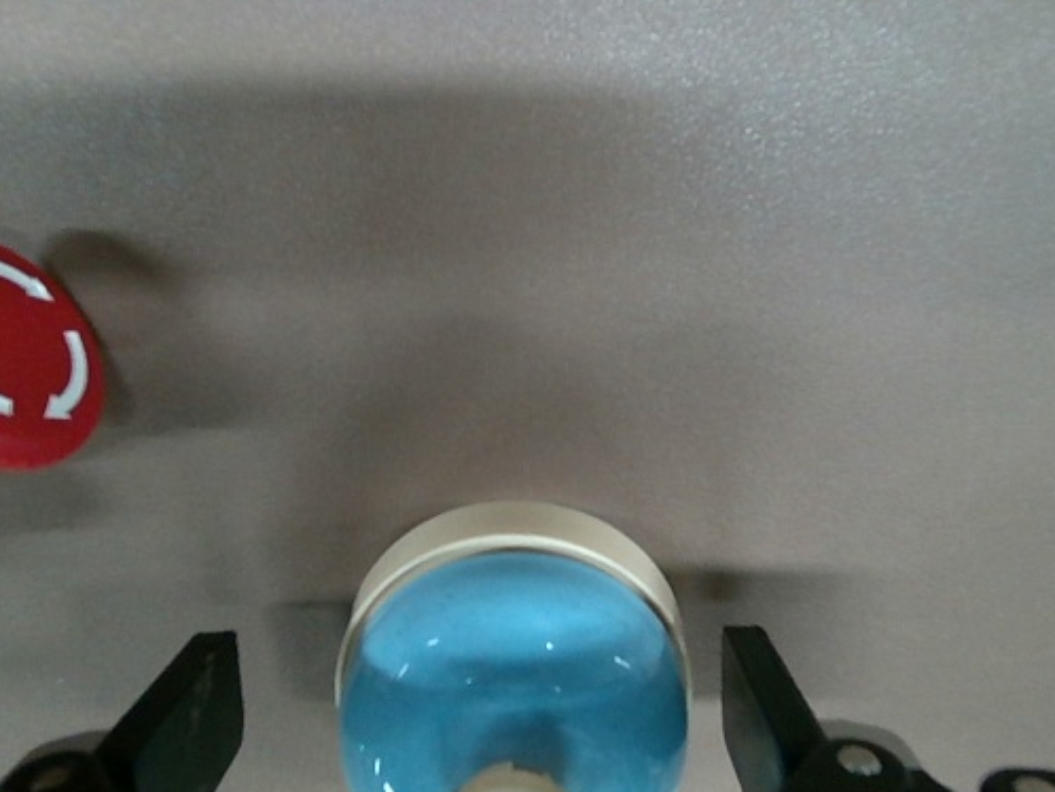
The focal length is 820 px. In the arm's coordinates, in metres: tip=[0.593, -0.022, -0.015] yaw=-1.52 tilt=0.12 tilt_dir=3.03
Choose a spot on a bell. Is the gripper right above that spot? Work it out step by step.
Bell: at (515, 695)
Where the gripper would land: (480, 644)
Error right in the image ≈ 0.009 m
Error up in the image ≈ 0.018 m (measured parallel to the ground, though from here the point appears below the landing spot)
Image right, in the arm's axes = (cos(yaw), sin(yaw)) = (cos(-1.52), sin(-1.52)) = (0.051, -0.999)
Image up, in the arm's axes = (-sin(yaw), cos(yaw)) = (0.999, 0.051)
Move = error right · image right + error up · image up = 0.009 · (0.051, -0.999) + 0.018 · (0.999, 0.051) = (0.018, -0.008) m
New position = tip + move = (0.593, -0.022) + (0.018, -0.008) = (0.611, -0.030) m
Distance to move = √(0.018² + (-0.008)²) = 0.01970 m
Lined up (within 0.02 m)? 0.01970 < 0.02, so yes
